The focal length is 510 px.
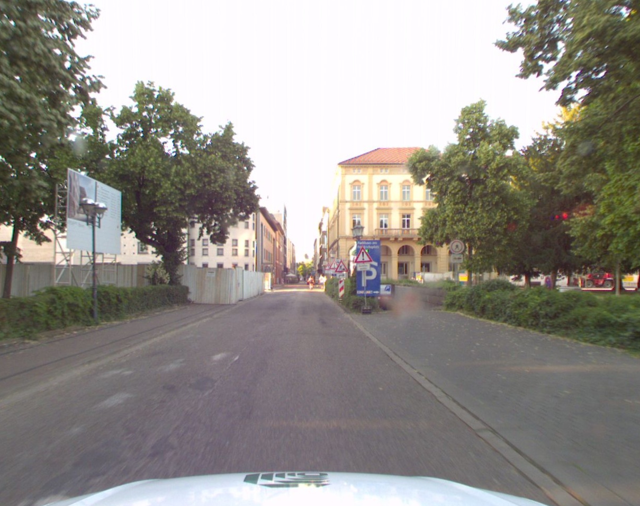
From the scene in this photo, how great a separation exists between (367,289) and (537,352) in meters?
13.7

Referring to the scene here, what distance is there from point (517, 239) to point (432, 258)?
4032 centimetres

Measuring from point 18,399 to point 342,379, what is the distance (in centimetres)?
461

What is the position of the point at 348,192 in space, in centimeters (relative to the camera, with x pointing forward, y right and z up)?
(7446, 380, 839)

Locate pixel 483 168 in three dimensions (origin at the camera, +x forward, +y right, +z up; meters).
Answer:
(35.26, 10.61, 5.43)

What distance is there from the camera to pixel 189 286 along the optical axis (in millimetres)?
27968

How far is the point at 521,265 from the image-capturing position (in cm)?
4141

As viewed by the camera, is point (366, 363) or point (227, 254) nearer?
point (366, 363)

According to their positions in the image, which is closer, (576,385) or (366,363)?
(576,385)

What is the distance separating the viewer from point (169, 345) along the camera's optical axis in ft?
39.3

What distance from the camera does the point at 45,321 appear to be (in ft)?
40.2

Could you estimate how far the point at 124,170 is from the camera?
76.2 feet

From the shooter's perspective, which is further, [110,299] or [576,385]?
[110,299]

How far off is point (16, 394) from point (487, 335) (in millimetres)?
11062

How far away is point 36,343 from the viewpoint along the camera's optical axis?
10.8 m

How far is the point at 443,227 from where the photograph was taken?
36414mm

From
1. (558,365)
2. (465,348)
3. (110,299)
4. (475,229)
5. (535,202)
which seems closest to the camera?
(558,365)

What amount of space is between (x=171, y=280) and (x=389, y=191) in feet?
170

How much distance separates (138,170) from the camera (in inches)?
875

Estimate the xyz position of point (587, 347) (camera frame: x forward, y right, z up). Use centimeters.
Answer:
(1094, 544, -194)

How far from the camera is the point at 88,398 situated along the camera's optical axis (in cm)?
647

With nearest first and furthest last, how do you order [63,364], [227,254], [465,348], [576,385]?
[576,385] < [63,364] < [465,348] < [227,254]

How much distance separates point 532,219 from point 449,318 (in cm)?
2472
